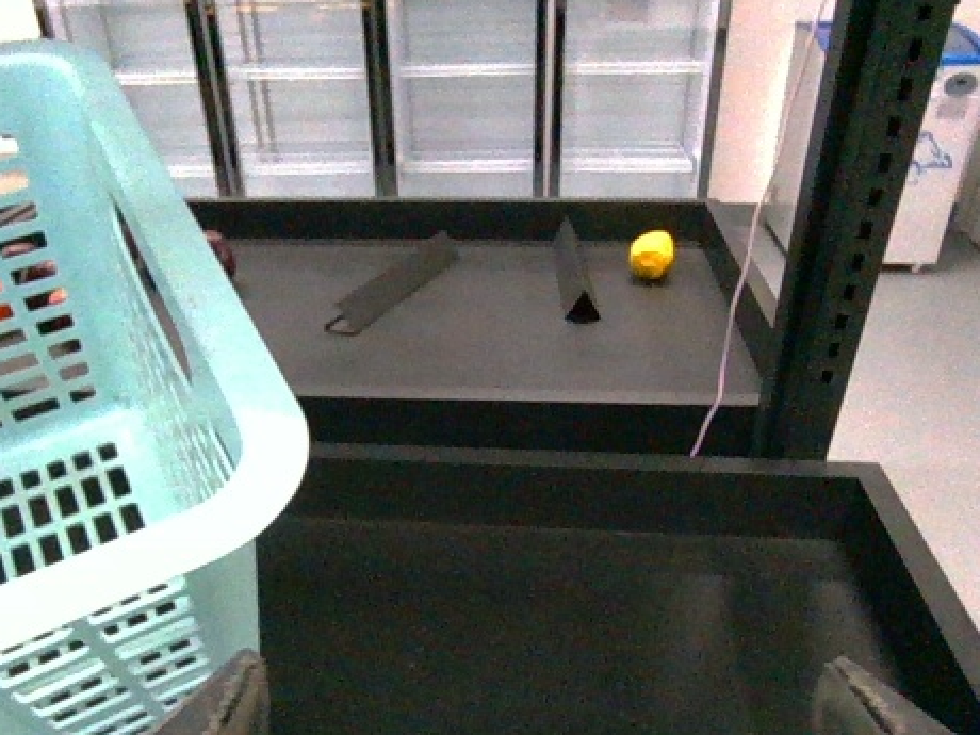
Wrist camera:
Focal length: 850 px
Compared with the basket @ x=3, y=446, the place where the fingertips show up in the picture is lower.
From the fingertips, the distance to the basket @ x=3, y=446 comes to 42.4 cm.
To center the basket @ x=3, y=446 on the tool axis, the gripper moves 25.3 cm to the left and 12.8 cm down.
